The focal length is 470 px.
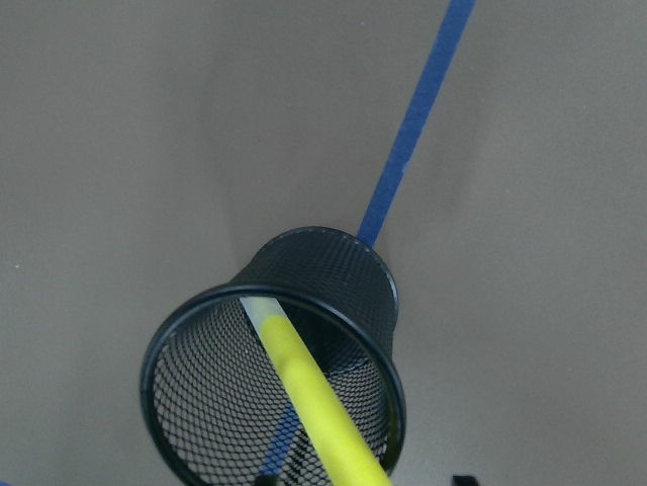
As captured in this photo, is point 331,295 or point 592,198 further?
point 592,198

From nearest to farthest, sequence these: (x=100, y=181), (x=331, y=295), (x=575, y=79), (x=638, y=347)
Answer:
(x=331, y=295) → (x=575, y=79) → (x=638, y=347) → (x=100, y=181)

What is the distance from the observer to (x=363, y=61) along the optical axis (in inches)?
8.30

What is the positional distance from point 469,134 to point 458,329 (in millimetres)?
96

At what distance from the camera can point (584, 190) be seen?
8.23 inches

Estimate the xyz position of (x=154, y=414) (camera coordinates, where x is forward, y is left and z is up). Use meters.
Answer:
(0.167, 0.061, -0.062)

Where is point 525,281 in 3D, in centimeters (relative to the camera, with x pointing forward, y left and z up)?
(22.4, -9.7, -2.0)

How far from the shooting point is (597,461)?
0.241 m

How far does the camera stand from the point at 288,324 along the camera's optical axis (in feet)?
0.615

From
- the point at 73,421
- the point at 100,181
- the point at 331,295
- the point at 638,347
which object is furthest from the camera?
the point at 73,421

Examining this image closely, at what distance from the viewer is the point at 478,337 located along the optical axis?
235 millimetres

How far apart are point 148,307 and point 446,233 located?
16.7 centimetres

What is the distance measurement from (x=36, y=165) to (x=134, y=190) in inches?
2.27

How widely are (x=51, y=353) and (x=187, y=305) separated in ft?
0.588

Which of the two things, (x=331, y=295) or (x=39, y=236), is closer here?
(x=331, y=295)

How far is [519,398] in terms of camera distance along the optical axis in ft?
0.785

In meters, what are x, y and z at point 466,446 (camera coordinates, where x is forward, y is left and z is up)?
(0.251, -0.077, -0.110)

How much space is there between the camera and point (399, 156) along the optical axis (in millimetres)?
219

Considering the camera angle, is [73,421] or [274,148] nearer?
[274,148]

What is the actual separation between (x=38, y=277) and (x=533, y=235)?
10.57 inches

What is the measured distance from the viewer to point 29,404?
0.966ft

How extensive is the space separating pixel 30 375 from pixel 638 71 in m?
0.361

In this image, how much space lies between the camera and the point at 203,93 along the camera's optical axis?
0.227m
